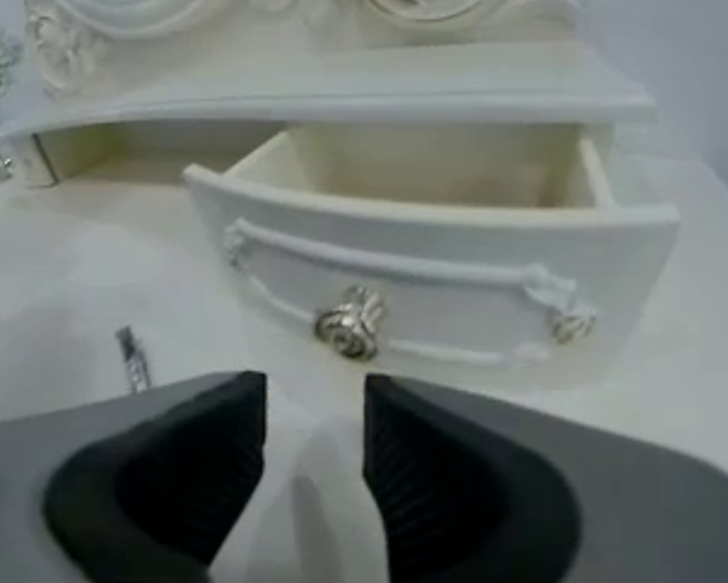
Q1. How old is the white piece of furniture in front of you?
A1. Can't tell from the photo.

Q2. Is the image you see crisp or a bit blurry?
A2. A bit blurry.

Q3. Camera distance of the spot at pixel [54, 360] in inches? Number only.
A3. 6.8

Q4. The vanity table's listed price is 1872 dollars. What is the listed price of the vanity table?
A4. The vanity table is listed at 1872 dollars.

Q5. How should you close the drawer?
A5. Push gently and evenly on the middle of its front until it slides fully in.

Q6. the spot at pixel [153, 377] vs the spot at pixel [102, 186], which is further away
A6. spot at pixel [102, 186]

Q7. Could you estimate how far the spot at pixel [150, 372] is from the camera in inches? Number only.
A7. 6.6

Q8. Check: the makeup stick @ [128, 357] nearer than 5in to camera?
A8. No

